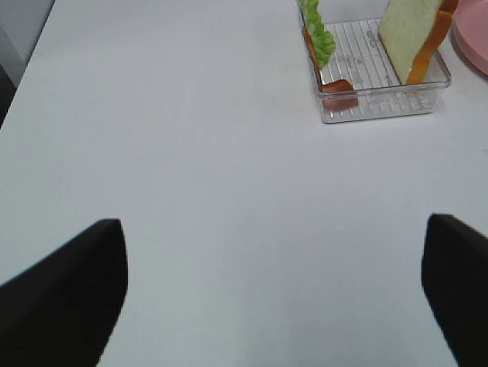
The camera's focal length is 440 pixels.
Sorting detections by x descending, would the lettuce come after or before an object sitting exactly at the image centre?
before

Where, right or left, would the lettuce be in a top-bottom flipped copy of the picture?
right

